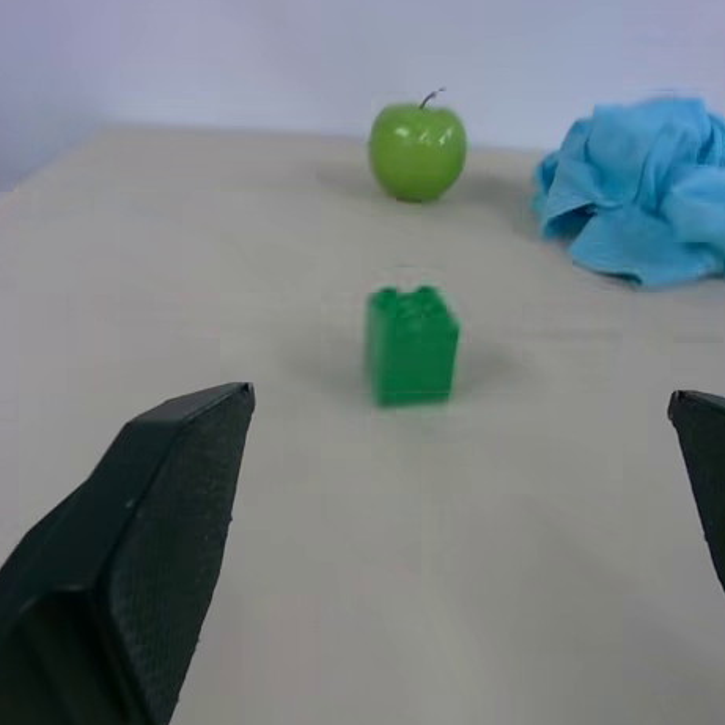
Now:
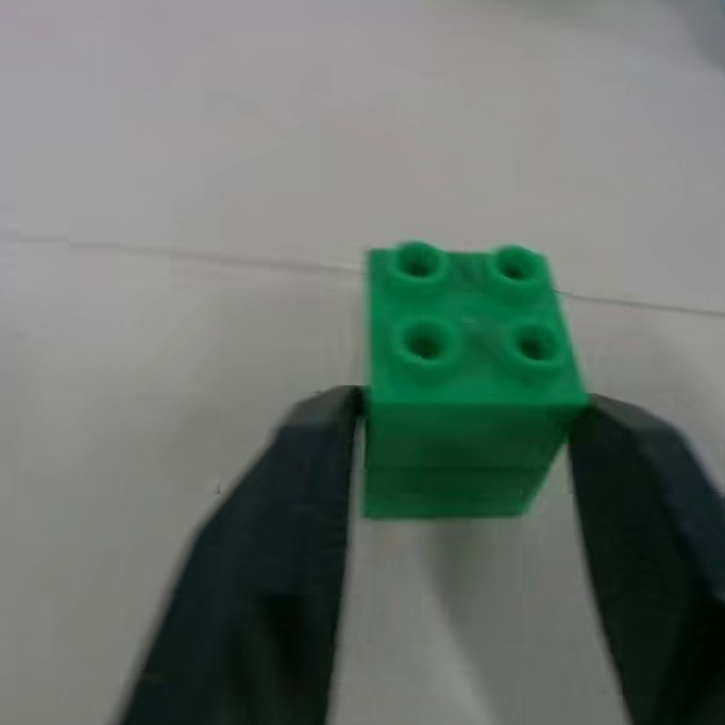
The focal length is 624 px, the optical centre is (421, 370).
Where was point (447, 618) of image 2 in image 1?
[488, 457]
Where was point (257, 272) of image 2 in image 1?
[349, 349]
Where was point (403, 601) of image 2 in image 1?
[467, 453]
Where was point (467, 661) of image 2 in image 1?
[500, 470]
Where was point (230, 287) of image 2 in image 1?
[338, 355]
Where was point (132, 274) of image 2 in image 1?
[282, 351]
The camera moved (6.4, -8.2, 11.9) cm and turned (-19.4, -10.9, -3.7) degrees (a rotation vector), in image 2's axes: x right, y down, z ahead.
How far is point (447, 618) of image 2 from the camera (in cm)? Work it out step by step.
In image 1: (488, 457)
Lens distortion: small
With the camera's turn undone = (488, 457) rotated by (19.4, 10.9, 3.7) degrees = (615, 251)
Parallax in y = 251 - 618 = -367 px
Pixels from centre = 251 - 370 = -119 px
Depth = (focal length * move down - pixels from centre * move ahead) / parallax = (624 * (-8.2) - (-119) * 11.9) / (-367) = (-5116.8 - (-1416.1)) / (-367) = -3700.7 / (-367) = 10.1 cm
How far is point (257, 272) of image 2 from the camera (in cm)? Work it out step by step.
In image 1: (349, 349)
Lens distortion: small
With the camera's turn undone = (349, 349) rotated by (19.4, 10.9, 3.7) degrees = (477, 125)
Parallax in x = 477 - 257 = 220 px
Pixels from centre = 477 - 421 = 56 px
Depth = (focal length * move right - pixels from centre * move ahead) / parallax = (624 * 6.4 - 56 * 11.9) / 220 = (3993.6 - 666.4) / 220 = 3327.2 / 220 = 15.1 cm
